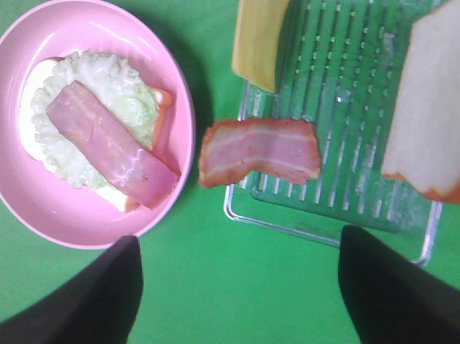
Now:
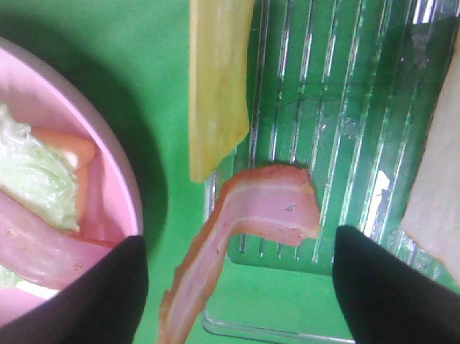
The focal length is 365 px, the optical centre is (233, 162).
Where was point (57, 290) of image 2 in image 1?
[127, 196]
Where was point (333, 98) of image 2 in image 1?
[333, 75]
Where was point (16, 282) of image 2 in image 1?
[99, 186]
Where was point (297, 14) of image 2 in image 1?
[312, 19]
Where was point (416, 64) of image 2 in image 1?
[387, 53]
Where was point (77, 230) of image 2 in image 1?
[150, 148]
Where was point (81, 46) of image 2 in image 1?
[177, 34]
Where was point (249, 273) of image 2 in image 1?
[263, 208]
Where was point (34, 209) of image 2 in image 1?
[127, 128]
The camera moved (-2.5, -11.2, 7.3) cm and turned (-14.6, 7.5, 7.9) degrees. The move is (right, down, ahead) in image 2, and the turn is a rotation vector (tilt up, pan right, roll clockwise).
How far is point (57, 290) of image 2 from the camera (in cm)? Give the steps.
Same point in image 1: (127, 196)
Lens distortion: small
With the camera's turn undone = (127, 196) rotated by (14.6, -7.5, -7.9) degrees = (72, 120)
Parallax in y = 120 - 290 = -170 px
Pixels from centre = 120 - 162 = -42 px
Depth = (focal length * move down - pixels from centre * move ahead) / parallax = (365 * (-11.2) - (-42) * 7.3) / (-170) = (-4088 - (-306.6)) / (-170) = -3781.4 / (-170) = 22.2 cm
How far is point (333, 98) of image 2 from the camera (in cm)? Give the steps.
Same point in image 1: (333, 75)
Lens distortion: small
With the camera's turn undone = (333, 75) rotated by (14.6, -7.5, -7.9) degrees = (270, -39)
Parallax in y = -39 - 98 = -137 px
Pixels from centre = -39 - 162 = -201 px
Depth = (focal length * move down - pixels from centre * move ahead) / parallax = (365 * (-11.2) - (-201) * 7.3) / (-137) = (-4088 - (-1467.3)) / (-137) = -2620.7 / (-137) = 19.1 cm
